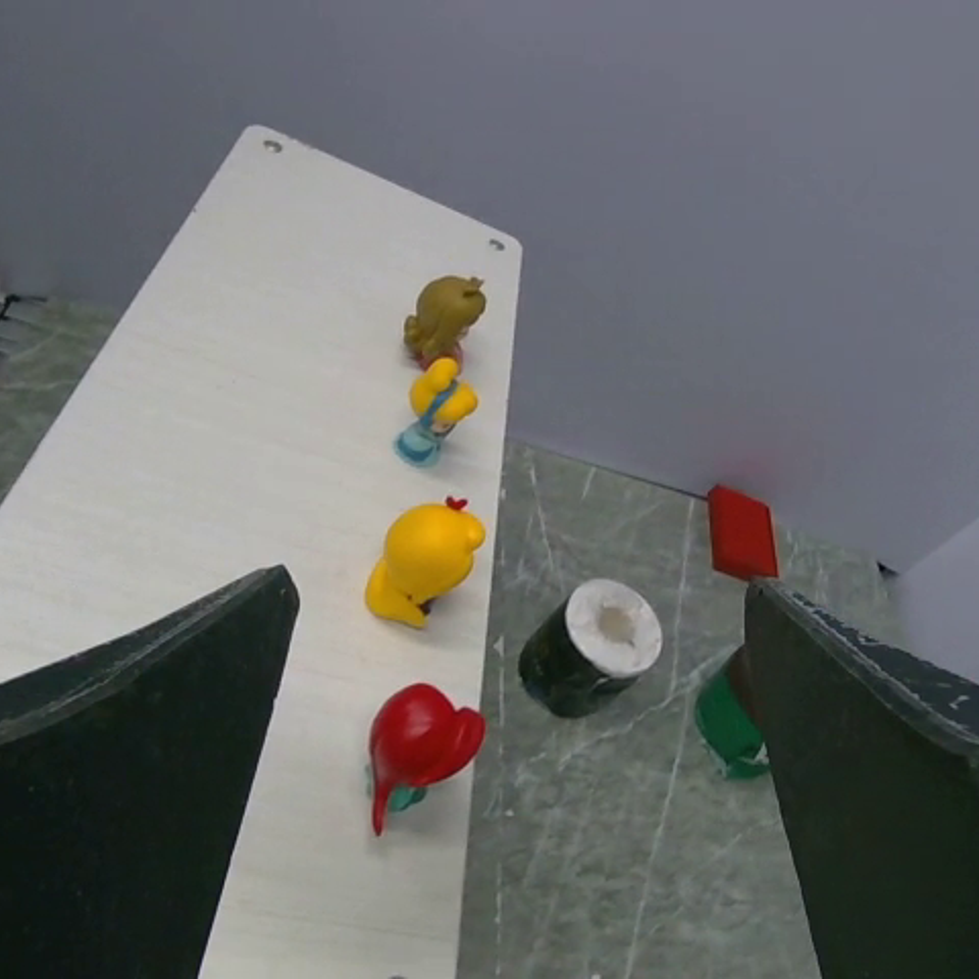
[request] With the gripper opened to 1.5cm, will the yellow toy at column 431, row 545 fit between the fingers?
[reply] No.
[request] what length is the yellow toy at column 431, row 545
Use centimeters. Answer in a sentence.
[reply] I'd put the yellow toy at column 431, row 545 at 5.7cm.
[request] The red toy at column 425, row 739 is how far from the camera in centimeters? Answer in a sentence.
[reply] That's 26.3cm.
[request] Say the depth of the brown-haired figurine at column 449, row 306. Use centimeters. Answer in a sentence.
[reply] It's roughly 42.3cm from the lens.
